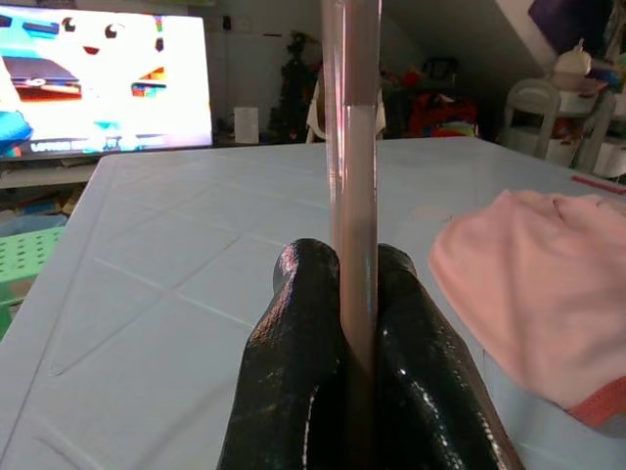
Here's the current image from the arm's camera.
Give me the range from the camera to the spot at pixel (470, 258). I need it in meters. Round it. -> Estimated at 0.30 m.
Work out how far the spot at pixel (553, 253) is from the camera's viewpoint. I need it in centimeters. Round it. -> 24 cm, roughly.
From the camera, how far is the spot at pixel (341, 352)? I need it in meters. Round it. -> Maybe 0.06 m.
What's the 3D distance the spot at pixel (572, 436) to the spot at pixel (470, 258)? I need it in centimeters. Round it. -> My estimate is 13 cm.
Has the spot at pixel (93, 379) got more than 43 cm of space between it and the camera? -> no
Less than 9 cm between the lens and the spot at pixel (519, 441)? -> no
